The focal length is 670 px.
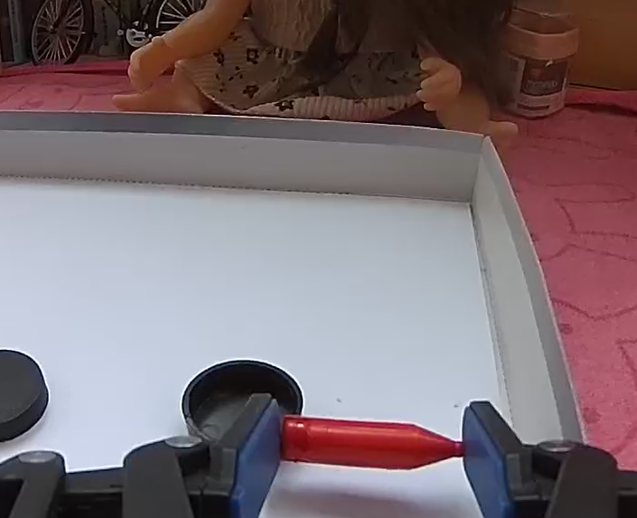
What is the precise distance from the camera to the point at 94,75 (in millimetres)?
441

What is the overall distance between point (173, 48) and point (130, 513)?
318 millimetres

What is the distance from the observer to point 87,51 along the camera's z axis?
1.498 ft

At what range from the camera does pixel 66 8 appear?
17.72 inches

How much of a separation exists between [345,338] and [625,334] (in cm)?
10.3

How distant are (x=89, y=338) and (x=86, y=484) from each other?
5.51 inches

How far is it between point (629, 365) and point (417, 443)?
0.11 m

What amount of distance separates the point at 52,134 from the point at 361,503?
0.745ft

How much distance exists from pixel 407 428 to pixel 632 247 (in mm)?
183

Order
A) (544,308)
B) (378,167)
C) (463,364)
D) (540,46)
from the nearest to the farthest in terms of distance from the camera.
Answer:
(544,308), (463,364), (378,167), (540,46)

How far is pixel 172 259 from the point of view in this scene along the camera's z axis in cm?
25.9

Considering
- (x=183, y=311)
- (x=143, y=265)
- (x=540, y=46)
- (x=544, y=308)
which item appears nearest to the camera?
(x=544, y=308)

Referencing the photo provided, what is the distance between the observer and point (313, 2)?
13.83 inches

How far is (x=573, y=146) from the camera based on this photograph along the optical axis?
36.0 centimetres

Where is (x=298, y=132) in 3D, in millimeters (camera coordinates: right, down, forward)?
(-9, -56, 294)

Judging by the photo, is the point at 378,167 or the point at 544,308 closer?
the point at 544,308

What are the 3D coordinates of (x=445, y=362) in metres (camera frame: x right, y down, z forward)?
(0.041, 0.034, 0.215)

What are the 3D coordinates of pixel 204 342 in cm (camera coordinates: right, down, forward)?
(-3.8, 2.7, 22.0)

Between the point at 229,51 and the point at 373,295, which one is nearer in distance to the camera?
the point at 373,295

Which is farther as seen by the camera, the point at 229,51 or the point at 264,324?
the point at 229,51

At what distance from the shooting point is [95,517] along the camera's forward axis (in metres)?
0.09

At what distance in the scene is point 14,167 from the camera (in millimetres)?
310

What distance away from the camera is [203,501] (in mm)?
92
